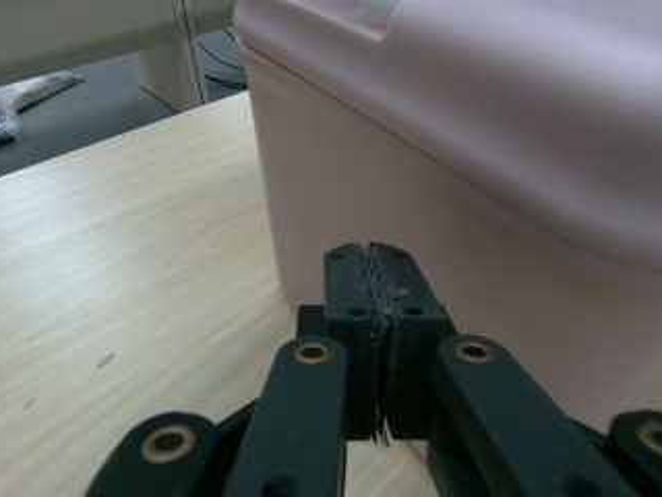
What depth would a depth sensor at the camera report for the spot at column 89, row 133? Use a full sentence.
From where the picture was taken, the spot at column 89, row 133 is about 66.5 inches away.

What depth does the camera see the spot at column 40, row 251 at? Use a full sentence.
The image puts the spot at column 40, row 251 at a depth of 10.3 inches.

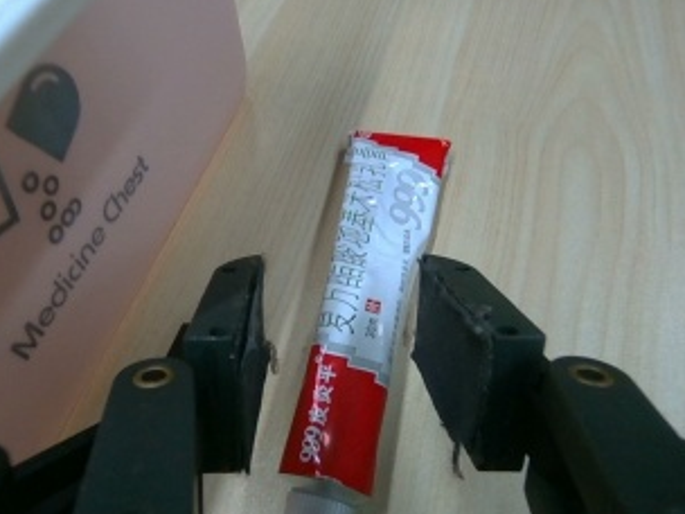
What depth would a depth sensor at the camera report for the spot at column 404, row 449? Use a full sentence.
From where the picture was taken, the spot at column 404, row 449 is about 4.7 inches away.

What depth does the camera see the spot at column 179, row 16 at? Use a full sentence.
The image puts the spot at column 179, row 16 at a depth of 5.1 inches.

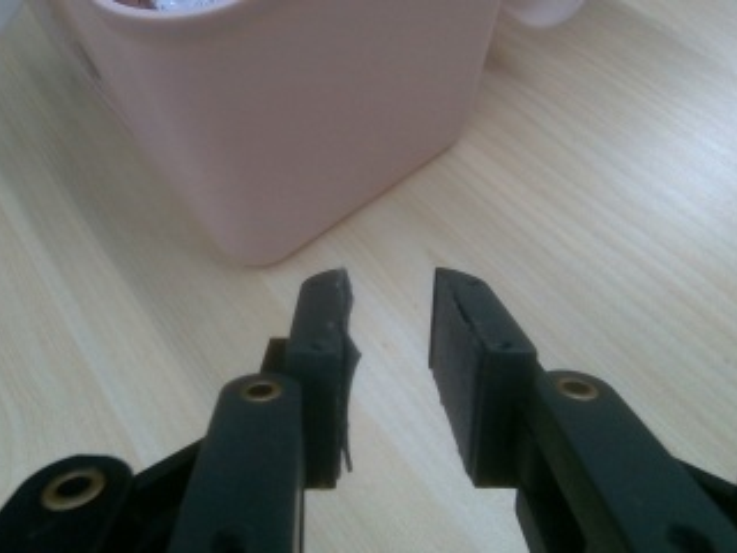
What depth would a depth sensor at the camera report for the spot at column 466, row 178? Use a full sentence.
From where the picture was taken, the spot at column 466, row 178 is about 10.1 inches away.

What depth does the camera see the spot at column 438, row 443 at? Use a full sentence.
The image puts the spot at column 438, row 443 at a depth of 7.6 inches.

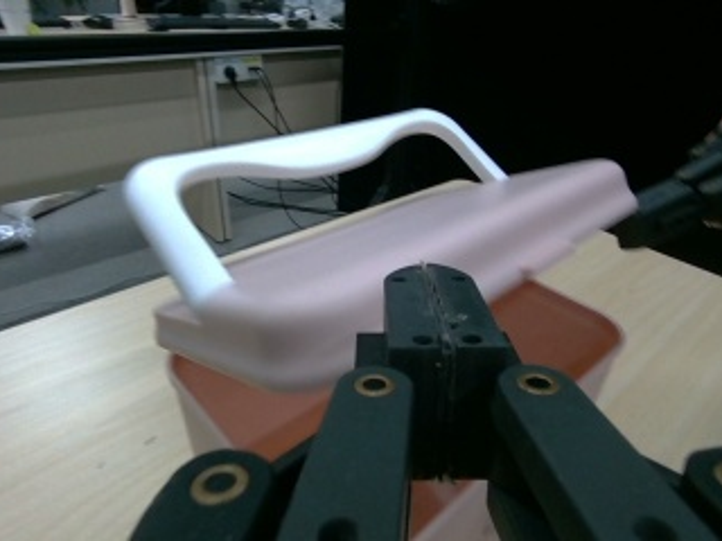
What depth would a depth sensor at the camera report for the spot at column 129, row 348? Use a full sentence.
From where the picture was taken, the spot at column 129, row 348 is about 17.5 inches away.

What depth does the camera see the spot at column 98, row 519 at? Use a full sentence.
The image puts the spot at column 98, row 519 at a depth of 12.1 inches.

